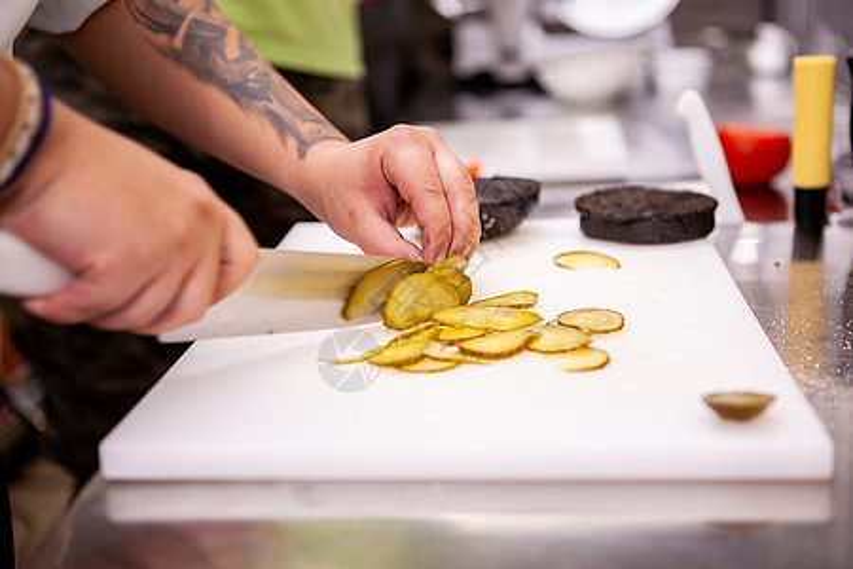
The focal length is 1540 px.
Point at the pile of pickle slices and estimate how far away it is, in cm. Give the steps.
Pixel: (474, 323)
Endpoints: (345, 312), (618, 327)
Size in the image = sqrt((618 - 345)^2 + (327 - 312)^2) = 273 px
Physical size: about 19.1 cm
Depth = focal length * physical size / size in the image = 1540 * 19.1 / 273 = 107.7 cm
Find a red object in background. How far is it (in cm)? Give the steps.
Pixel: (753, 152)
Endpoints: (717, 133), (785, 164)
Size in the image = sqrt((785 - 717)^2 + (164 - 133)^2) = 75 px
Physical size: about 7.3 cm
Depth = focal length * physical size / size in the image = 1540 * 7.3 / 75 = 149.9 cm
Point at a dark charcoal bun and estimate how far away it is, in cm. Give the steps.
Pixel: (645, 215)
Endpoints: (579, 211), (713, 215)
Size in the image = sqrt((713 - 579)^2 + (215 - 211)^2) = 134 px
Physical size: about 10.8 cm
Depth = focal length * physical size / size in the image = 1540 * 10.8 / 134 = 124.1 cm
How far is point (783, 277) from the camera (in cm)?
120.2
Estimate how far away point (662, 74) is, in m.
2.157
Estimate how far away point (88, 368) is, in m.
1.713
